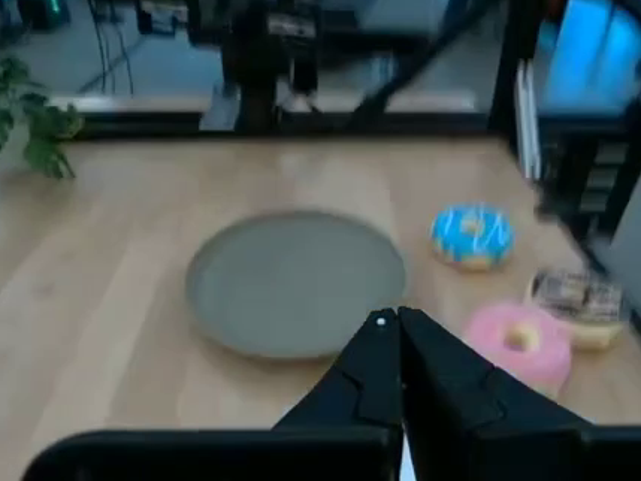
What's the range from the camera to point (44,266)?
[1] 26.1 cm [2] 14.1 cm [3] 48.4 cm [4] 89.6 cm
[3]

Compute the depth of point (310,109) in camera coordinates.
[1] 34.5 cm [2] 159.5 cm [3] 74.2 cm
[3]

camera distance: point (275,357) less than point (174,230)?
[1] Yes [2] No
[1]

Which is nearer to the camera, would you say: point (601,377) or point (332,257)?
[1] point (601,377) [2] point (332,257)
[1]

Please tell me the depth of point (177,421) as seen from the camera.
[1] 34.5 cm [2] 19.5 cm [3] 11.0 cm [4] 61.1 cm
[1]

